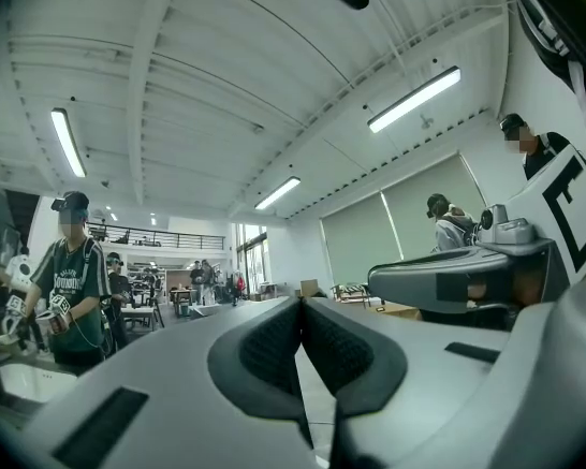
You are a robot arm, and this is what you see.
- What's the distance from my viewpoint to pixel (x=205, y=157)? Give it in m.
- Around 2.157 m
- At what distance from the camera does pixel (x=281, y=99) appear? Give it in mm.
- Around 1493 mm
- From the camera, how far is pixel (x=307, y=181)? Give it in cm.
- Around 322.3 cm
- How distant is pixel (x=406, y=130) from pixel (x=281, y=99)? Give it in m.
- Around 2.153 m
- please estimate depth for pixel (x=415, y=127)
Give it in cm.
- Around 197.4 cm
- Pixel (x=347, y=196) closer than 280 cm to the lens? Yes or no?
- No
